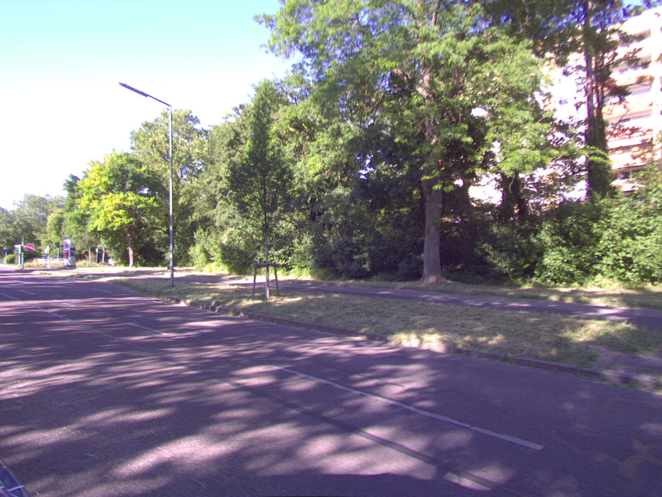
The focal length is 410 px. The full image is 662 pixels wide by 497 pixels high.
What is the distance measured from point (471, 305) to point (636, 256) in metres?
8.42

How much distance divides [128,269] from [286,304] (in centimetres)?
3596

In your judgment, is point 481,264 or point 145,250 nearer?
point 481,264

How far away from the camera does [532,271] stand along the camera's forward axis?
1979cm

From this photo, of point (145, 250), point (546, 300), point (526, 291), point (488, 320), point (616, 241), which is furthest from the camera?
point (145, 250)

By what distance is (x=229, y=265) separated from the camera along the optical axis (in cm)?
2864

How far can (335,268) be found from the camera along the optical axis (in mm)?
21924

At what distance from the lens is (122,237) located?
51064mm

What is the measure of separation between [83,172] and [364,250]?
136 ft

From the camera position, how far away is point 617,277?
55.5ft

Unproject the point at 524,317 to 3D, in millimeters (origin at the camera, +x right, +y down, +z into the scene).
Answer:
(4242, 1472, 9335)

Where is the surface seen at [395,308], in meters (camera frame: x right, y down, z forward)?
(1.72, 1.56, 11.20)

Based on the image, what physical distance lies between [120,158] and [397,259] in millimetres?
33511

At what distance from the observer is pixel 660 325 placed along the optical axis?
9.22m

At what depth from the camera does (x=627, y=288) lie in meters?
16.3

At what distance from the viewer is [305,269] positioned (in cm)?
2415

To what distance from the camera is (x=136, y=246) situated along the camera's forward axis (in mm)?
47971

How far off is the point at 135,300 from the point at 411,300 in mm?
10860

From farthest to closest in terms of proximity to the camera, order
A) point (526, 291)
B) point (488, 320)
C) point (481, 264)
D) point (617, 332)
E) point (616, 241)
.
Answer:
point (481, 264)
point (616, 241)
point (526, 291)
point (488, 320)
point (617, 332)

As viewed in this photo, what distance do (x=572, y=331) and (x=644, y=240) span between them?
12211 mm

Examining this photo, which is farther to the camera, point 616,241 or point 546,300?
point 616,241

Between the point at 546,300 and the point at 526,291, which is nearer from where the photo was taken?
the point at 546,300

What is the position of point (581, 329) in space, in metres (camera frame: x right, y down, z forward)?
(4.79, 1.51, 8.18)
